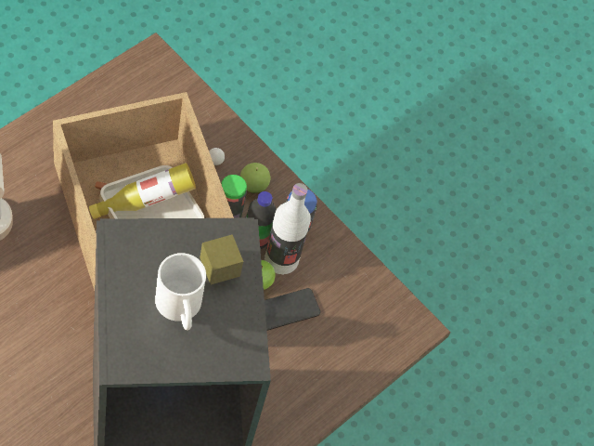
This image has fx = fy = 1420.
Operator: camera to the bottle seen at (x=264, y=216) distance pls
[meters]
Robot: 3.04
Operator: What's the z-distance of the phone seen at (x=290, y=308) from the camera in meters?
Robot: 3.09
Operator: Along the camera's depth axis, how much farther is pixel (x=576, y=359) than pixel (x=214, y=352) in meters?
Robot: 1.83
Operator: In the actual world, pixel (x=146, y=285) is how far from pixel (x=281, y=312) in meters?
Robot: 0.76
